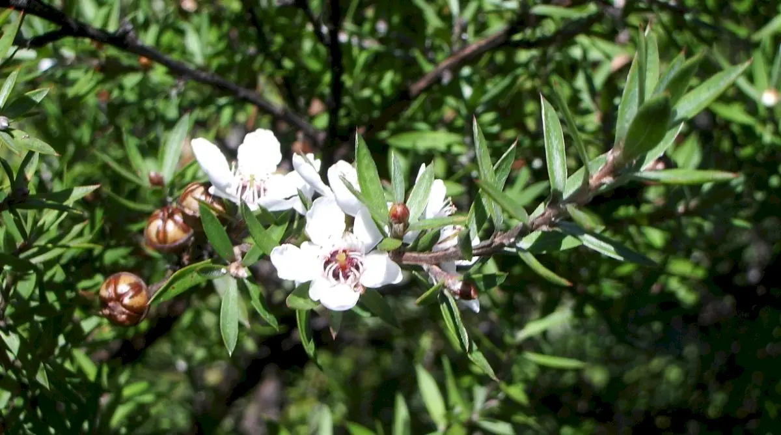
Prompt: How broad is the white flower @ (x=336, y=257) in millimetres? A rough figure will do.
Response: 16

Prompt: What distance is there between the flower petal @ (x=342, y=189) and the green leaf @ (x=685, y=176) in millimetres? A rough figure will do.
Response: 40

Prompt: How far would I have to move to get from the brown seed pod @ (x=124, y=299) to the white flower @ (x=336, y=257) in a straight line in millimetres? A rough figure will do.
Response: 31

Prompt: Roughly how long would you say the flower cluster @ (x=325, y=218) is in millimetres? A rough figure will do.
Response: 40

